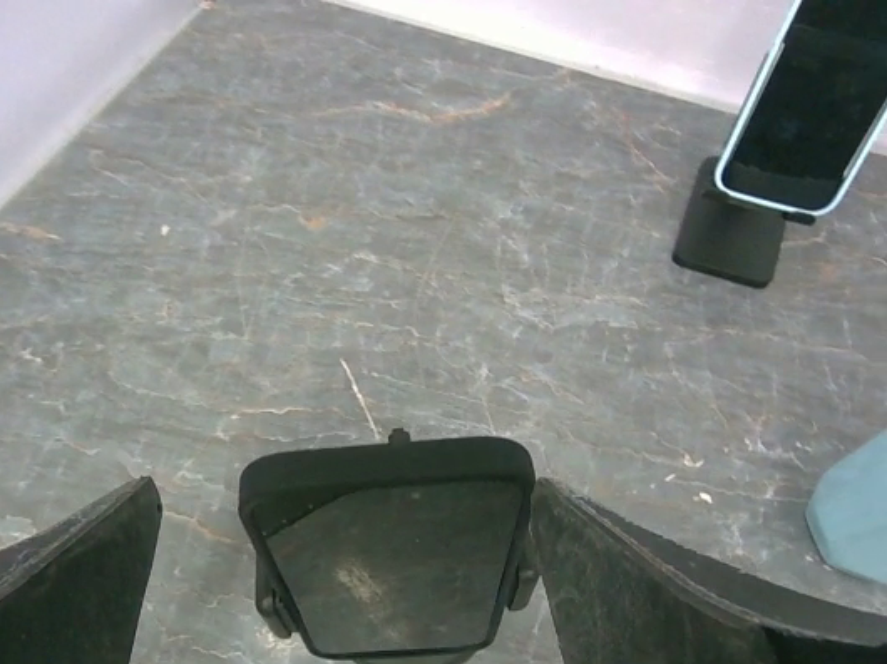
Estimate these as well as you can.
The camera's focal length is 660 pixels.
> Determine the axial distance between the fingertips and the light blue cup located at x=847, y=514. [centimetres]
9.5
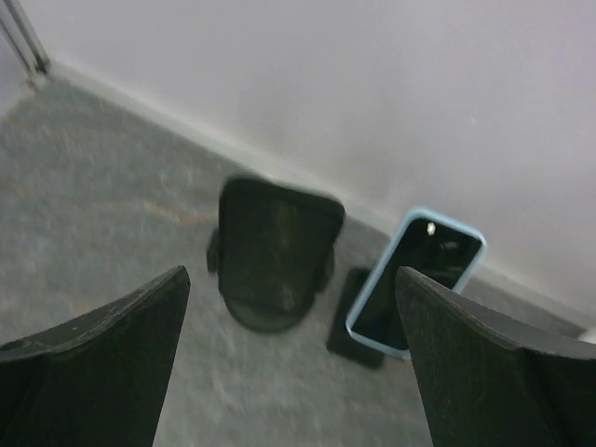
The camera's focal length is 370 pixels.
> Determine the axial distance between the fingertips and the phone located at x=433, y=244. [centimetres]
11.1
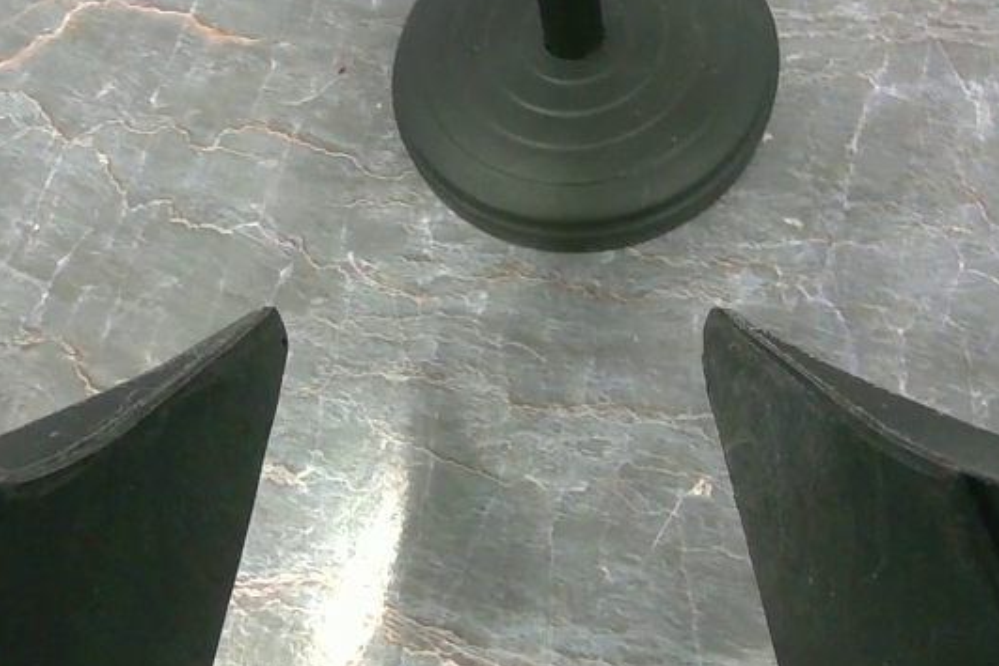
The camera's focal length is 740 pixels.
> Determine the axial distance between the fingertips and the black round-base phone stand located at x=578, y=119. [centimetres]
6.8
